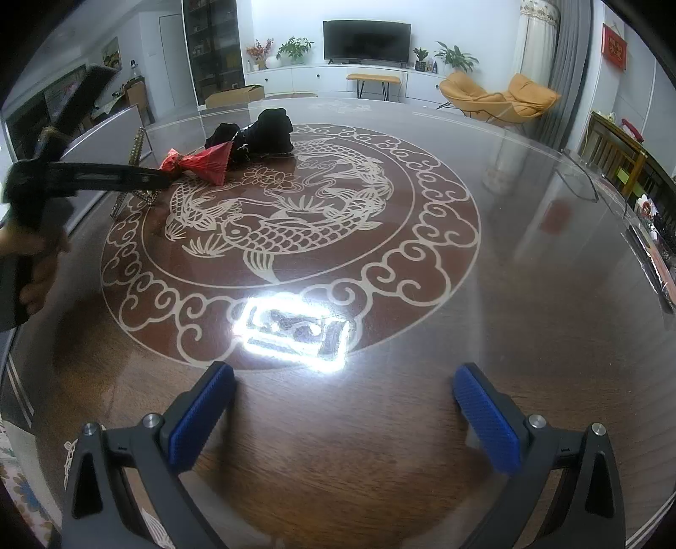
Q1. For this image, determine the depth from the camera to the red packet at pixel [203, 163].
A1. 0.216 m

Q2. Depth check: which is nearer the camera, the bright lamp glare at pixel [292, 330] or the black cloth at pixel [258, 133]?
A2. The bright lamp glare

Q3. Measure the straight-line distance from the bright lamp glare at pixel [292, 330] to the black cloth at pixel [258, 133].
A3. 0.229 m

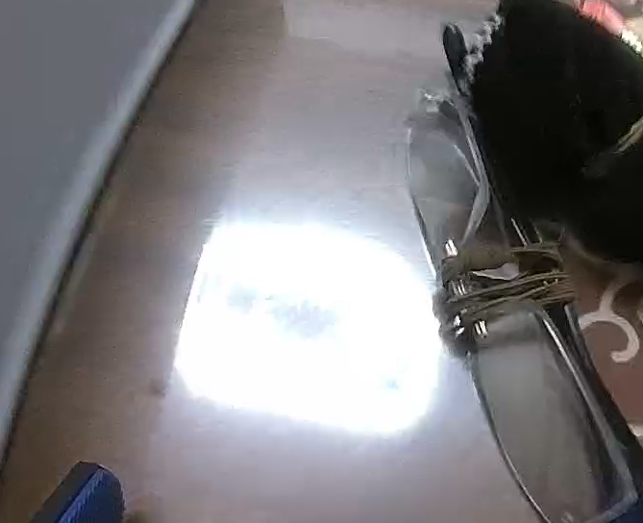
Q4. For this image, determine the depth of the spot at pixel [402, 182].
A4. 0.157 m

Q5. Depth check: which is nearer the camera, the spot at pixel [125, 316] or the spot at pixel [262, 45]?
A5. The spot at pixel [125, 316]

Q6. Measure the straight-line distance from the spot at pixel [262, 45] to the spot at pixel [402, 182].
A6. 0.075 m

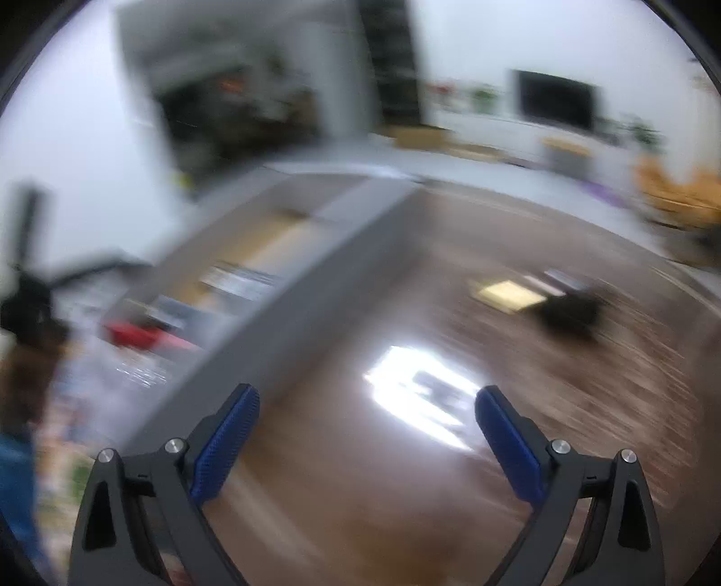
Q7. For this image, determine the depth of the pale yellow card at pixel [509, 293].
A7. 0.316 m

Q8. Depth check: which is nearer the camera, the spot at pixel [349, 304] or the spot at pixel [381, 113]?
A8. The spot at pixel [349, 304]

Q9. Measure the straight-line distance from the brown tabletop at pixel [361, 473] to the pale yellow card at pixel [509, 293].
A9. 0.264 m

